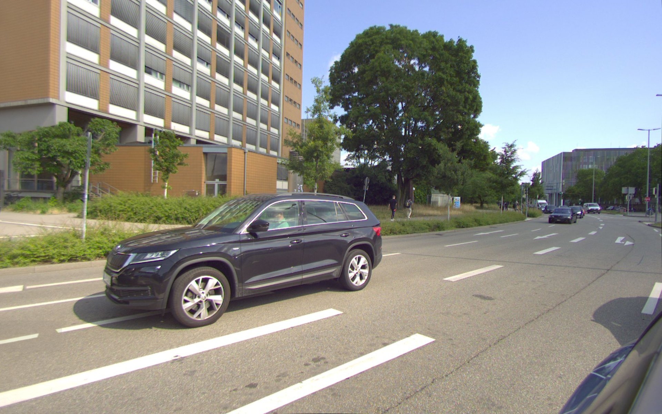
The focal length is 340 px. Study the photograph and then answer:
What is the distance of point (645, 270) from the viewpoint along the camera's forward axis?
799cm

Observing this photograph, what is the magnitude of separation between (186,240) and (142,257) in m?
0.52

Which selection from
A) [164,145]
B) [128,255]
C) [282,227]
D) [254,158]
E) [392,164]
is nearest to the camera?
[128,255]

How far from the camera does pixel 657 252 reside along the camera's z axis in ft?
37.3

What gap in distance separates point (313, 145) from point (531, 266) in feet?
25.6

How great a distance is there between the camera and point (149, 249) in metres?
4.00

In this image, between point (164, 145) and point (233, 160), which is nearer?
point (164, 145)

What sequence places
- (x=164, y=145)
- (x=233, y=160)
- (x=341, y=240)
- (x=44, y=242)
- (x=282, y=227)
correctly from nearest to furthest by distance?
(x=282, y=227) → (x=341, y=240) → (x=44, y=242) → (x=164, y=145) → (x=233, y=160)

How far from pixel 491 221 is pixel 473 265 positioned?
60.5 ft

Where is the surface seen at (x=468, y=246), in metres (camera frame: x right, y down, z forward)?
(5.25, 1.54, 12.67)

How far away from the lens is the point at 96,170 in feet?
76.4

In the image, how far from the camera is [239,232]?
179 inches

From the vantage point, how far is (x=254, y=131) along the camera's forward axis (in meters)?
50.4

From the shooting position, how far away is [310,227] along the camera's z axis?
5333 mm

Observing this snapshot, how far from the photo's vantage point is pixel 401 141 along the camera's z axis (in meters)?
31.2

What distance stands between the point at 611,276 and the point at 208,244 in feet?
27.1

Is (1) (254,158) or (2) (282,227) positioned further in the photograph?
(1) (254,158)

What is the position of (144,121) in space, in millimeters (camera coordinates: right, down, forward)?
(-17235, -7454, 32455)

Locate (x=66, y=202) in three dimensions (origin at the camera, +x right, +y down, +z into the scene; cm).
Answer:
(-1813, -5, 2380)

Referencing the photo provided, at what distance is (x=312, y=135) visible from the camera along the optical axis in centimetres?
1354

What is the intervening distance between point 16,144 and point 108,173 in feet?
21.0

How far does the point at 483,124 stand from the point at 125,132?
33165 millimetres
